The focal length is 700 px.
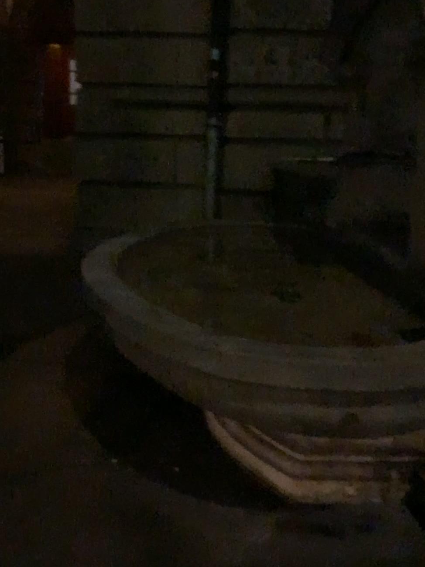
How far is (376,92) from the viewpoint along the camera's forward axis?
3.74 metres

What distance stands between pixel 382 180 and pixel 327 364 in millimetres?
1789

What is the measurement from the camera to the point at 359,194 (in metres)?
4.01

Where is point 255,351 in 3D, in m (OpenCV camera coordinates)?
(0.13, 0.20, 2.16)

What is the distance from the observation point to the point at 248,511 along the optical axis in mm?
2751

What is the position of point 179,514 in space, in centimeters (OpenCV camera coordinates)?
(-12, 86, 272)

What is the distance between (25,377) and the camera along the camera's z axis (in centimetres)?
400

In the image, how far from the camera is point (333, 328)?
4.24m

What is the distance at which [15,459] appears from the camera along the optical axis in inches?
121

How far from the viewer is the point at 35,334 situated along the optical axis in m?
4.79

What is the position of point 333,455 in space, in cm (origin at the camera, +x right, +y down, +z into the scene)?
(49, 69, 290)

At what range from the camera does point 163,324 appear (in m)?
2.41

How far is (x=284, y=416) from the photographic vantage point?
2284mm
